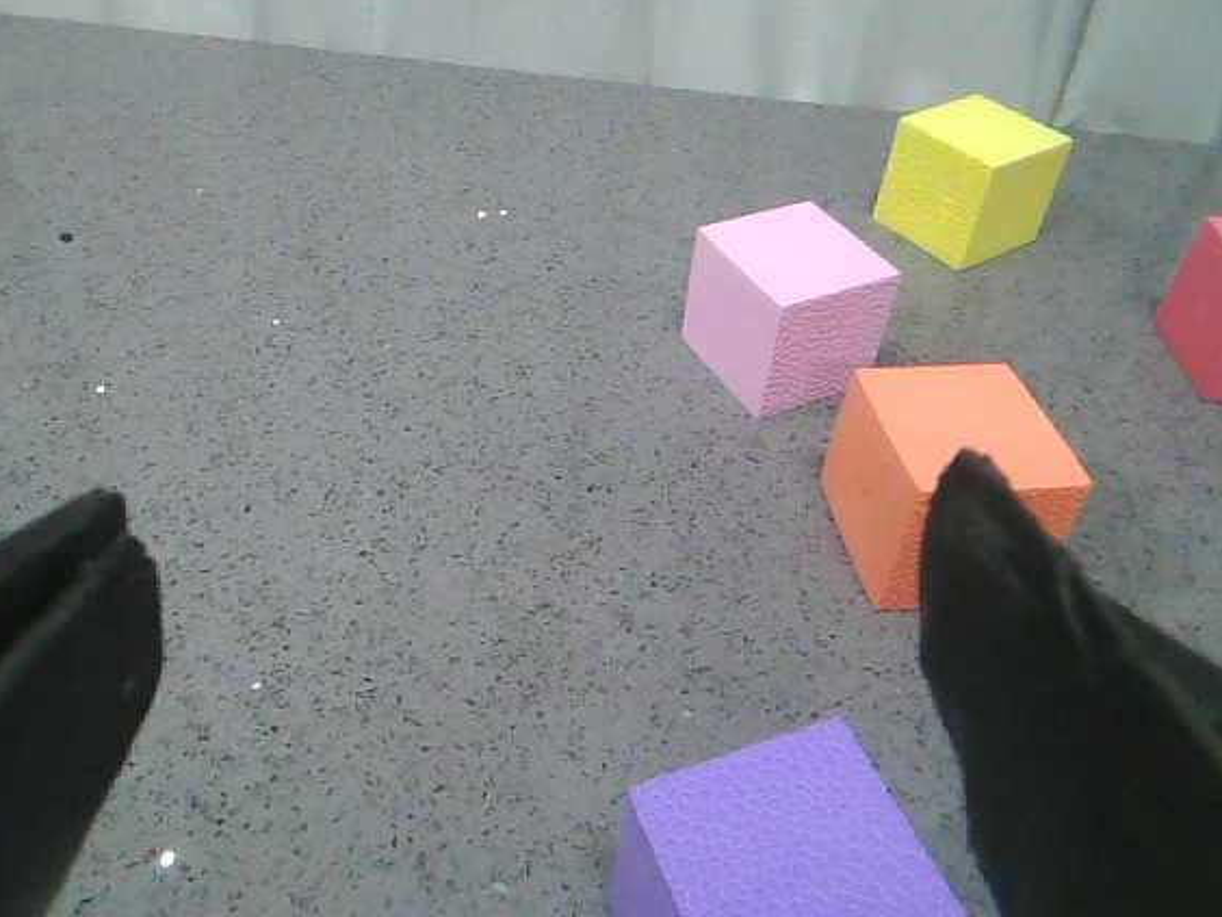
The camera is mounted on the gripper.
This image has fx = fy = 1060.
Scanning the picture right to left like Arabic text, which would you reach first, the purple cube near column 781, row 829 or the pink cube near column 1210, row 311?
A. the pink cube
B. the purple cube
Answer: A
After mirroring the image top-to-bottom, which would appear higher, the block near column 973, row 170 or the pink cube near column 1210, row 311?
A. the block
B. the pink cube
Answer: B
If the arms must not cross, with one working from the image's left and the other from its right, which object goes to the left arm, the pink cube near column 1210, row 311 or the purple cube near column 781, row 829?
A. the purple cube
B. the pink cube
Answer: A
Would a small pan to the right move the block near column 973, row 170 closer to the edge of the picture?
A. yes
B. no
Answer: B
